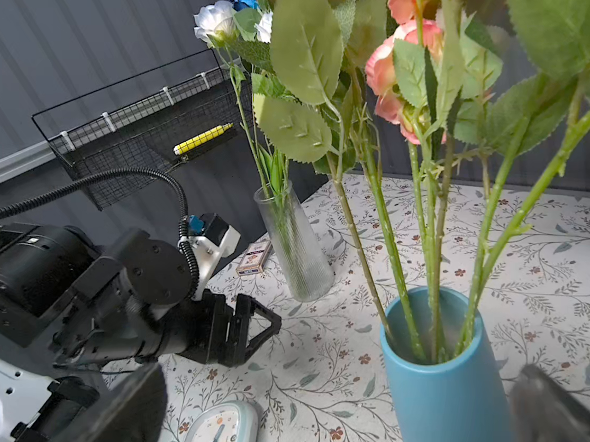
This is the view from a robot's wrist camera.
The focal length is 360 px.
What's the range from the camera to the spot at pixel (236,343)? Give it in millimeters. Format: JSON
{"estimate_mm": 395}
Camera-wise, the spot at pixel (466,59) or the spot at pixel (118,387), which is closer? Format: JSON
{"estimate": "spot at pixel (118,387)"}
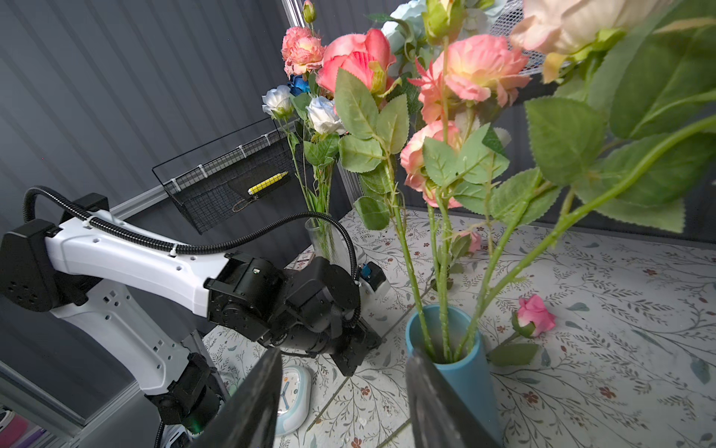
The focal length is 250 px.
What's the range from the camera to the spot at pixel (636,19)? Give it in millimeters. Format: JSON
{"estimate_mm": 122}
Camera-wise, the spot at pixel (597,174) or the spot at pixel (517,398), which is closer? Format: JSON
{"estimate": "spot at pixel (597,174)"}
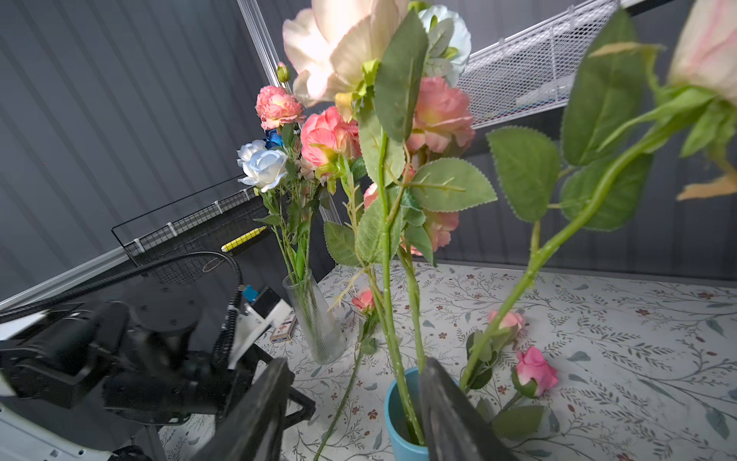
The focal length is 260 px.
What's the range from the camera to the spot at pixel (168,150)? Give it in millimeters. Format: JSON
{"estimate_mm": 673}
Camera-wise, the spot at pixel (253,326) or the spot at pixel (82,204), which is closer? Format: JSON
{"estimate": "spot at pixel (253,326)"}
